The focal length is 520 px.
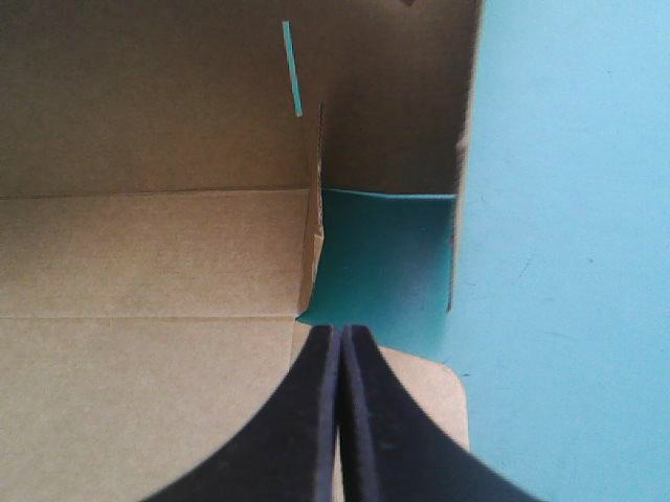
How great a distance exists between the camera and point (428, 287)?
1.057 feet

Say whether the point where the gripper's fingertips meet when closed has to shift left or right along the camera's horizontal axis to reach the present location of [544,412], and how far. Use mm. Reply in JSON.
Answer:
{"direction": "right", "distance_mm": 110}

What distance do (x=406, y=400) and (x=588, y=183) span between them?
314 millimetres

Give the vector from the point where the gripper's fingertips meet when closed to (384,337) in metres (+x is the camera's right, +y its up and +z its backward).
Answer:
(0.029, -0.033, -0.184)

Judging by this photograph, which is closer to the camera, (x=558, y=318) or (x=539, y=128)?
(x=558, y=318)

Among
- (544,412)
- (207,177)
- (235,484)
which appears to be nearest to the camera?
(235,484)

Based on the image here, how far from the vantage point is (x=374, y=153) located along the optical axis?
325 millimetres

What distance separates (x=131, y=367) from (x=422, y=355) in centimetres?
16.9

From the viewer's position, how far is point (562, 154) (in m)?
0.366

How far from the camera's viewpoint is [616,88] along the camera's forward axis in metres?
0.395

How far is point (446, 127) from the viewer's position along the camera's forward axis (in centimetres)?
30.0

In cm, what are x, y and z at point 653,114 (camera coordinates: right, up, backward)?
(23.1, 8.1, -37.8)

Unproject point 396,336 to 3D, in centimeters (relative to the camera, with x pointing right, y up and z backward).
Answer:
(3.7, -6.5, -30.6)

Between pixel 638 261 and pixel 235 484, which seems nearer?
pixel 235 484

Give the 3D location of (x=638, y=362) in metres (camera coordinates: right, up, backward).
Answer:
(0.165, -0.074, -0.284)

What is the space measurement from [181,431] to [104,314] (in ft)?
0.308

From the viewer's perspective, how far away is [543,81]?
1.335ft

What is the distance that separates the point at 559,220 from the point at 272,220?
0.619ft

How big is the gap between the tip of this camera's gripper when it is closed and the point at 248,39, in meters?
0.181

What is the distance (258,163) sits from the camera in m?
0.339

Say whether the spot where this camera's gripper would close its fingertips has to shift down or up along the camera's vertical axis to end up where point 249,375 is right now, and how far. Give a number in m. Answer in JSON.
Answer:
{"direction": "down", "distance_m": 0.053}

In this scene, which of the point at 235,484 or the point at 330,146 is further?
the point at 330,146

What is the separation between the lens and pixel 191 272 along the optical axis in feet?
1.100

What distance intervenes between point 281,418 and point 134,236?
305mm

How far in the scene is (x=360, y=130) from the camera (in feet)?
1.006

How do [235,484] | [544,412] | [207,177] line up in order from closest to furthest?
1. [235,484]
2. [544,412]
3. [207,177]

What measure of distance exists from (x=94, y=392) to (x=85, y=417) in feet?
0.046
